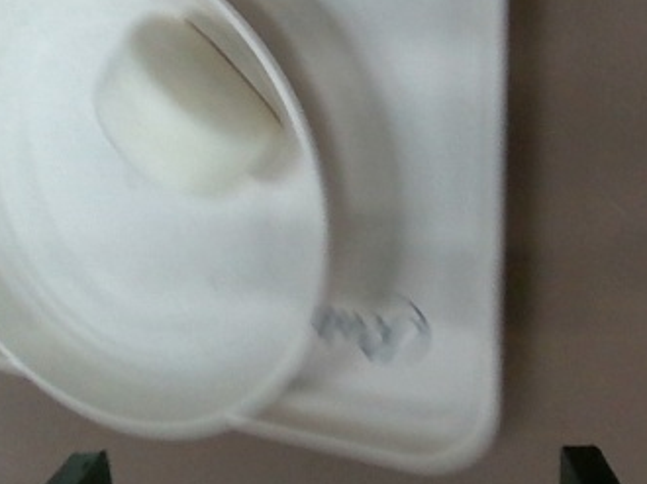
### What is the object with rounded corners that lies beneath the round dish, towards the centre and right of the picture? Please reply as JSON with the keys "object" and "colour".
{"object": "tray", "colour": "white"}

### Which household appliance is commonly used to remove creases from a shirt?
A clothes iron

### Say whether the point at (197, 112) is located less than 0.2 meters from the camera that shot this. Reply YES or NO.
NO

### I'd like to know the distance between the tray at (422, 104) and the point at (157, 22). [m] Reply in plain English.
The segment joining the tray at (422, 104) and the point at (157, 22) has a length of 0.11 meters.

### What's the z-distance of the tray at (422, 104) from the camera? [m] Reply in plain English.
As far as I can tell, the tray at (422, 104) is 0.25 meters from the camera.

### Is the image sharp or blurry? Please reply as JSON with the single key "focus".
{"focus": "blurry"}

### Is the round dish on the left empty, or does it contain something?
The round dish contains a pale, rounded item.

